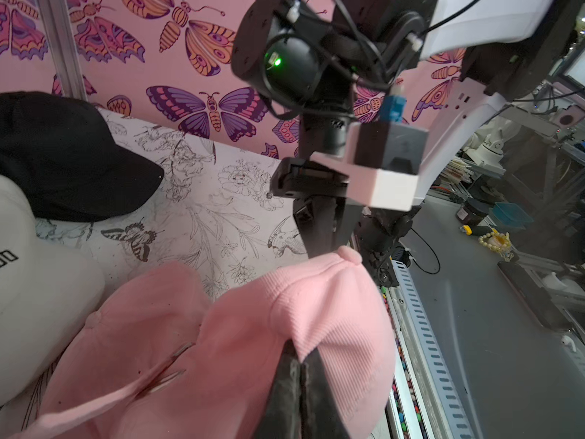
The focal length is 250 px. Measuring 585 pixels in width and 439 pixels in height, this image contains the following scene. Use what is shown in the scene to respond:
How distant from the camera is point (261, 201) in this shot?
0.569m

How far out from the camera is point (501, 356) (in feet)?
1.494

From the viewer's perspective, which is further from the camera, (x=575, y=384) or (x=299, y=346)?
(x=575, y=384)

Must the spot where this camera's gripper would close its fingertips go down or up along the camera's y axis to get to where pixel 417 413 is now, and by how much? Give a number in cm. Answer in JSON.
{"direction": "down", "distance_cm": 21.2}

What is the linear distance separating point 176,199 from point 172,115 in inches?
12.67

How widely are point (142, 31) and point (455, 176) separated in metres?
1.099

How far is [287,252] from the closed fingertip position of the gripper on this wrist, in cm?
39.2

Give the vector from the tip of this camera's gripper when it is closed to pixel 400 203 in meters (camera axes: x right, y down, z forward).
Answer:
(0.061, -0.058, 0.049)

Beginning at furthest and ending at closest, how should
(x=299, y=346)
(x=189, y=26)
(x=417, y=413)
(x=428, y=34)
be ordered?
(x=189, y=26), (x=417, y=413), (x=428, y=34), (x=299, y=346)

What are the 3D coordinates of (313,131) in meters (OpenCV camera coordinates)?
(0.020, -0.079, 0.233)

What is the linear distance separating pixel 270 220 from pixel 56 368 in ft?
1.196

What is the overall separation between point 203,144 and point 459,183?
969mm

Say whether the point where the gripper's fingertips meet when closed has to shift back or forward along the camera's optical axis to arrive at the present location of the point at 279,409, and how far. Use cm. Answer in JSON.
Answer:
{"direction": "back", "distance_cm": 3.3}

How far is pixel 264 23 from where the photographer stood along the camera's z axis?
0.610 feet

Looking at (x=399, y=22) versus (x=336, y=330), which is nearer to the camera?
(x=336, y=330)

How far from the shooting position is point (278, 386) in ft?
0.230

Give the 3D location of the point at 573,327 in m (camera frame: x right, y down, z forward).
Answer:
(0.666, 0.239, 0.563)

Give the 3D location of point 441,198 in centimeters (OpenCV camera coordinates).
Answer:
(52.4, -7.1, 84.0)

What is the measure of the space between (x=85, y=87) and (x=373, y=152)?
32.69 inches

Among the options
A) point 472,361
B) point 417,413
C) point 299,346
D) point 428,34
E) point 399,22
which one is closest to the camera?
point 299,346

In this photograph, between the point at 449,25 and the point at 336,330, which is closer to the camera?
the point at 336,330

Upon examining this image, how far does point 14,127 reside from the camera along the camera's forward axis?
0.335m

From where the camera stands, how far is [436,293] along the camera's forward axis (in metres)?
0.520

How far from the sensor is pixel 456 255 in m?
0.633

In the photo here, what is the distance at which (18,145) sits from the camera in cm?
33.3

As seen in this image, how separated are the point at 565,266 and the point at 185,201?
105.5 centimetres

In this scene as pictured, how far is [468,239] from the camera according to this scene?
707mm
